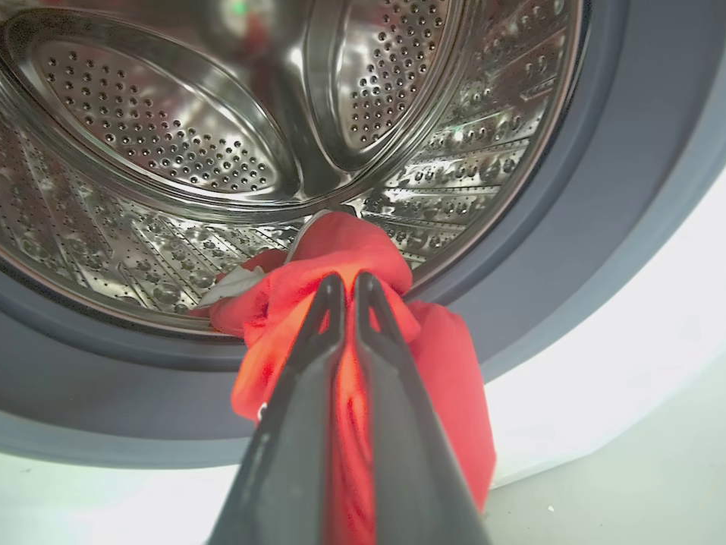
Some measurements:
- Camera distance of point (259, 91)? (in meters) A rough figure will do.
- approximately 0.43 meters
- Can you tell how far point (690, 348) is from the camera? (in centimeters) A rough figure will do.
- approximately 26 centimeters
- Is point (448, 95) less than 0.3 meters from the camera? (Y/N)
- N
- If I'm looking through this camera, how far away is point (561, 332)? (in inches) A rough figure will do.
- approximately 8 inches
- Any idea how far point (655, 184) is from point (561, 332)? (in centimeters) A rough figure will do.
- approximately 10 centimeters
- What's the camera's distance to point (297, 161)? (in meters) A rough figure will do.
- approximately 0.50 meters
